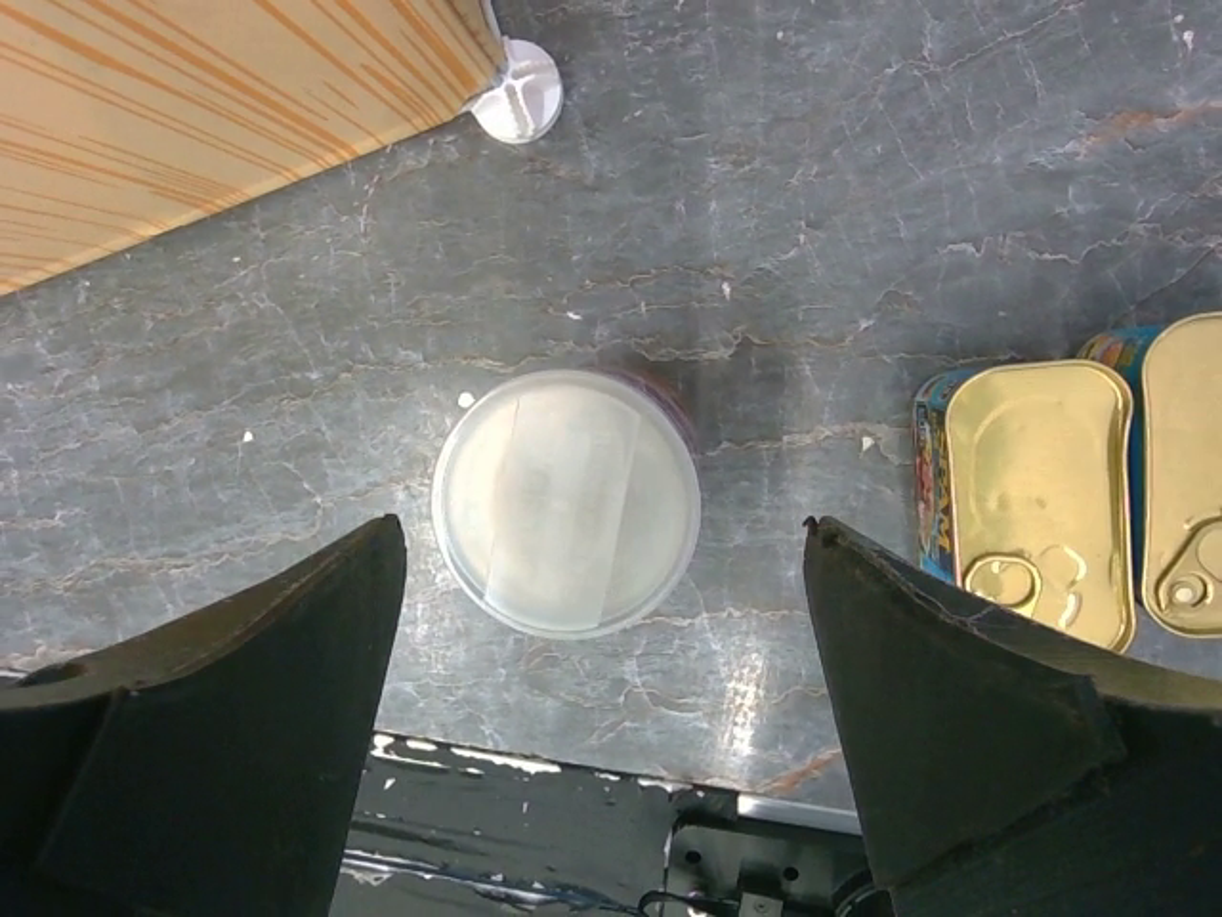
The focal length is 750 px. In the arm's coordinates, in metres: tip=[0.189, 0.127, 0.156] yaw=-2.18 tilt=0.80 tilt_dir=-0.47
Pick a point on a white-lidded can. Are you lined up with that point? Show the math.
White-lidded can: pixel (566, 488)
Where the gripper would land if it went straight down: (618, 520)
Offset right in the image ~ -0.012 m
Offset up in the image ~ 0.007 m
Image right, in the arm's axes = (cos(yaw), sin(yaw)) = (cos(-2.18), sin(-2.18)) = (-0.572, -0.820)
Image up, in the arm's axes = (-sin(yaw), cos(yaw)) = (0.820, -0.572)
Move = offset right * image right + offset up * image up = -0.012 * (-0.572, -0.820) + 0.007 * (0.820, -0.572) = (0.013, 0.006) m
New position = tip + move = (0.189, 0.127) + (0.013, 0.006) = (0.202, 0.133) m
Distance to move = sqrt(0.013**2 + 0.006**2) = 0.014 m
Lined up (within 0.02 m)? 0.014 < 0.02, so yes
